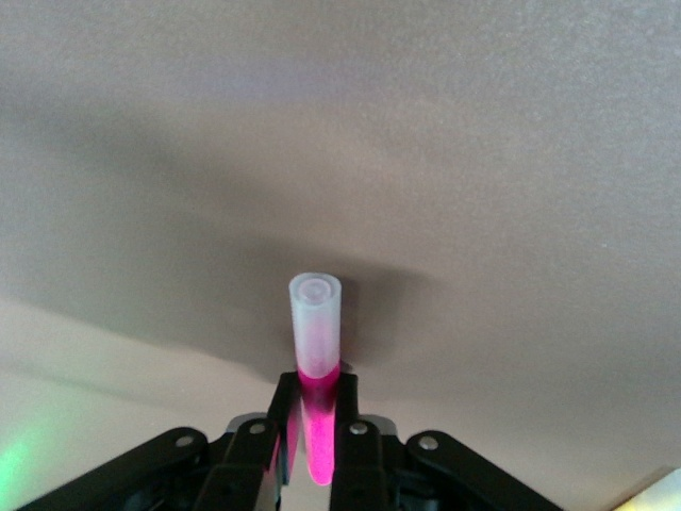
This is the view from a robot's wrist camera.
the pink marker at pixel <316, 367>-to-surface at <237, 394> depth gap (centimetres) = 3.3
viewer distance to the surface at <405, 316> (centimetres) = 13.0
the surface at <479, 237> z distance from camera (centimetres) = 10.8
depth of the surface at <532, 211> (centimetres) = 10.1
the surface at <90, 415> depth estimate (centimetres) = 19.8
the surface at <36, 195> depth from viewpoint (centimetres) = 11.3
